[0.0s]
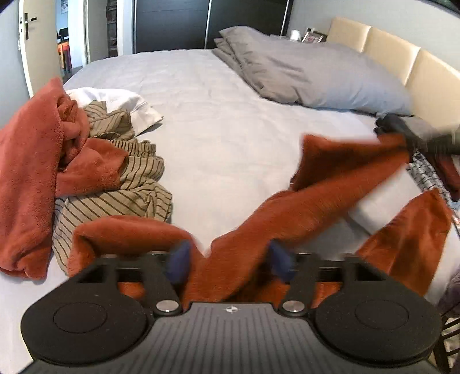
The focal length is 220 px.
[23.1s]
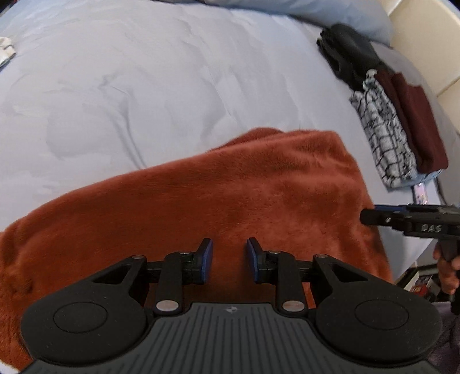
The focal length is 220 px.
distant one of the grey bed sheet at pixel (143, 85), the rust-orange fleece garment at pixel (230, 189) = grey bed sheet
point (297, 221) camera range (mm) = 178
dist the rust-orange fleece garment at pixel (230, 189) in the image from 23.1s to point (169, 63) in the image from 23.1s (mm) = 253
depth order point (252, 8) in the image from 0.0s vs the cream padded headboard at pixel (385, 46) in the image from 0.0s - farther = point (252, 8) in the image from 0.0s
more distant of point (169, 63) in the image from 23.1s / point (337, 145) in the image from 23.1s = point (169, 63) in the image from 23.1s
